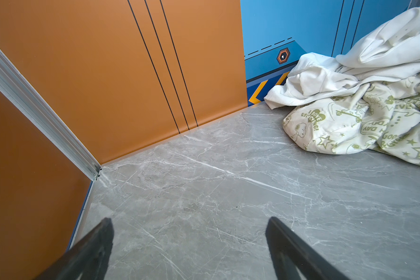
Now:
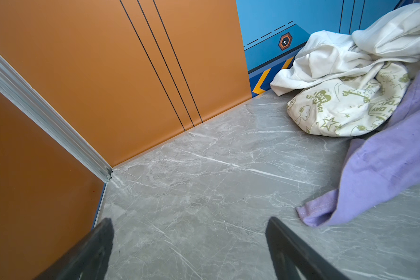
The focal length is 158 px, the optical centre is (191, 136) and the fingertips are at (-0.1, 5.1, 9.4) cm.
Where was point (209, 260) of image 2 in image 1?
[200, 268]
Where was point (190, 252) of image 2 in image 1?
[182, 259]
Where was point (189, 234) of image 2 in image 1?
[181, 240]
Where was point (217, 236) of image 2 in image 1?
[209, 244]
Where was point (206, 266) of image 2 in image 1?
[197, 275]
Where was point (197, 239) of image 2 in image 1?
[188, 246]
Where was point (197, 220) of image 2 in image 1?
[189, 226]
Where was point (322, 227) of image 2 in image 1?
[312, 240]
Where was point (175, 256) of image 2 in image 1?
[165, 263]
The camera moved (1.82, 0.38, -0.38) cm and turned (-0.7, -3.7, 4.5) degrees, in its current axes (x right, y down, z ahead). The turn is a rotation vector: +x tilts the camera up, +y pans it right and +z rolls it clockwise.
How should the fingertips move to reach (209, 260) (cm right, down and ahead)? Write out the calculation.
Same point in image 1: (200, 268)
Lens distortion: small
Corrected for the turn = (200, 268) rotated by (0.7, 3.7, -4.5) degrees = (220, 264)
Disparity in x = 220 − 209 = 11 px
Pixels from centre = 220 − 191 = 29 px
Depth = (focal length × move right − pixels from centre × move ahead) / disparity = (158 × 1.82 − 29 × (-0.38)) / 11 = (287.56 − (-11.02)) / 11 = 298.58 / 11 = 27.1 cm
Right of the camera ≈ 3.1 cm
Down from the camera ≈ 19.9 cm
Offset = (right, down, depth) − fingertips = (3.1, 19.9, 27.1) − (-0.1, 5.1, 9.4) = (3.2, 14.8, 17.7) cm
Is that point where the fingertips would close? no
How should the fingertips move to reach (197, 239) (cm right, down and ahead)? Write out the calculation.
Same point in image 1: (188, 246)
Lens distortion: small
Corrected for the turn = (188, 246) rotated by (0.7, 3.7, -4.5) degrees = (207, 243)
Disparity in x = 207 − 197 = 10 px
Pixels from centre = 207 − 191 = 16 px
Depth = (focal length × move right − pixels from centre × move ahead) / disparity = (158 × 1.82 − 16 × (-0.38)) / 10 = (287.56 − (-6.08)) / 10 = 293.64 / 10 = 29.4 cm
Right of the camera ≈ 1.0 cm
Down from the camera ≈ 18.0 cm
Offset = (right, down, depth) − fingertips = (1.0, 18.0, 29.4) − (-0.1, 5.1, 9.4) = (1.1, 12.9, 20.0) cm
Is that point where the fingertips would close? no
